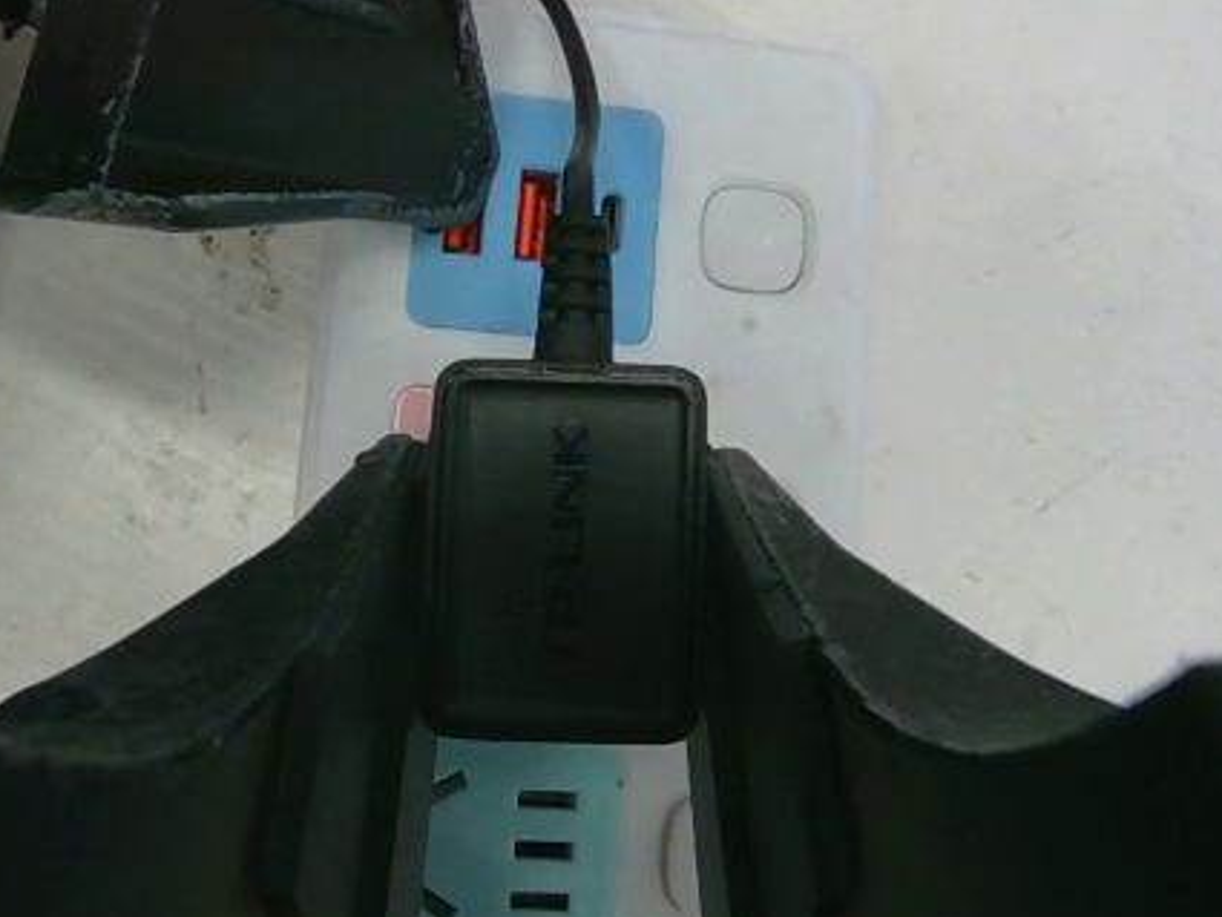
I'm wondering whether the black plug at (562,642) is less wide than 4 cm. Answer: yes
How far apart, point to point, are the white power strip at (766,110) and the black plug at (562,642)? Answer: 9.7 cm
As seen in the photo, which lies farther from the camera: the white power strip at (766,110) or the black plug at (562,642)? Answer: the white power strip
